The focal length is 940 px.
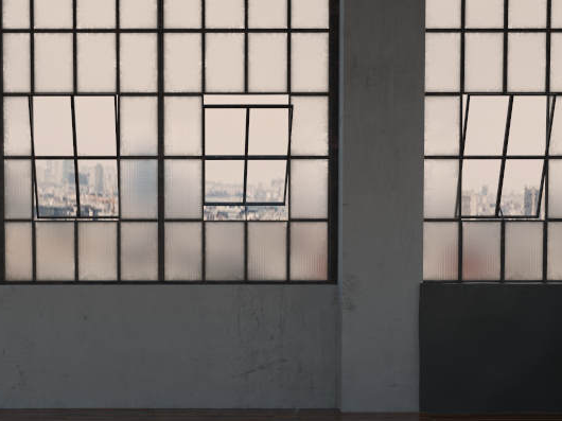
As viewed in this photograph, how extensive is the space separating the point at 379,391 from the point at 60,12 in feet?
11.5

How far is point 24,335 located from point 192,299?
1.23 metres

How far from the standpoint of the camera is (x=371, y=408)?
6552 mm

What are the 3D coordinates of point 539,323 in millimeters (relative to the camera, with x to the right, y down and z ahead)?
(1792, 795, 6658)

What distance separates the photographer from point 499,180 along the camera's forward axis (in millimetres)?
7009

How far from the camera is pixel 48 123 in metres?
6.64

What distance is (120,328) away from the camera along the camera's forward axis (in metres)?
6.62

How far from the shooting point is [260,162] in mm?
6865

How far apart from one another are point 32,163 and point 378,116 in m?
2.46

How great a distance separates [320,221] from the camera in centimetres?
683

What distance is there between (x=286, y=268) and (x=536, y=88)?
2200mm

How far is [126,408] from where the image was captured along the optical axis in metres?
6.57

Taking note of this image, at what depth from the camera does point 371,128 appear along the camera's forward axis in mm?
6643

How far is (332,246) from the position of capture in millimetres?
6809

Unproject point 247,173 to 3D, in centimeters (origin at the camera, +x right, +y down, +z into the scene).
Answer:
(-25, -27, 692)

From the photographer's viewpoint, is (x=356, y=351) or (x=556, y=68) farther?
(x=556, y=68)

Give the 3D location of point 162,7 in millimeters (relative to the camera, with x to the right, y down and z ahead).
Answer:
(-847, -1437, 6811)

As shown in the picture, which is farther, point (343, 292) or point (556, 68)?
point (556, 68)

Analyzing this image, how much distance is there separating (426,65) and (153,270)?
2.45 m

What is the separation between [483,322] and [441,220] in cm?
80
